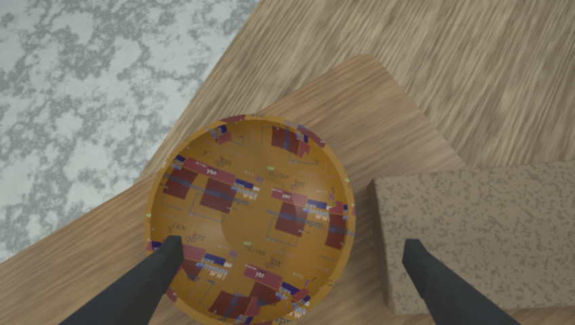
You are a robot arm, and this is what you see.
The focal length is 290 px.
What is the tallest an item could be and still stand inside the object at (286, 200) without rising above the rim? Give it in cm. Around 4cm.
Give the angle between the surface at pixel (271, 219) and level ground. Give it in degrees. Around 0 deg.
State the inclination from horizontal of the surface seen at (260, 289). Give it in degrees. Around 40 deg.
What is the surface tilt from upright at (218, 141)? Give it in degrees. Around 32 deg.
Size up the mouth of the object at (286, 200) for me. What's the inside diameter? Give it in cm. Around 12cm.
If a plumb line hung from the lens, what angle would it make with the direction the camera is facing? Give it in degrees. Around 17 deg.
